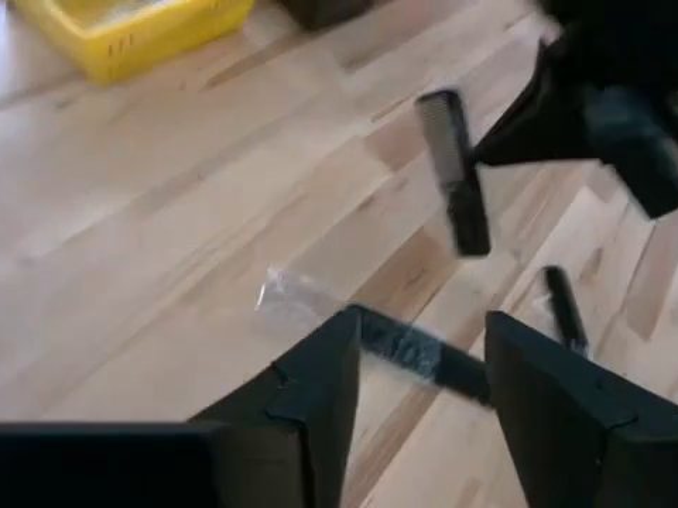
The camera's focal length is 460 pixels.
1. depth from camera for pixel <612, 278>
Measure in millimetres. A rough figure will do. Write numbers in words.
Four hundred six millimetres
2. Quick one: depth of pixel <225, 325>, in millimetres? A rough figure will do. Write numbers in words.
Two hundred seventy-seven millimetres
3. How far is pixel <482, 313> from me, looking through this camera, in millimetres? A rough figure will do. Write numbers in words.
Three hundred forty-one millimetres
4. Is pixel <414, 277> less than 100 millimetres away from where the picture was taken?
No
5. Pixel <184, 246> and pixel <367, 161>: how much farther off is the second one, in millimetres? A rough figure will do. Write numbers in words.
Seventy-five millimetres
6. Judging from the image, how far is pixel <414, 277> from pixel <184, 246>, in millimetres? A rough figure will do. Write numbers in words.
One hundred fifty-eight millimetres
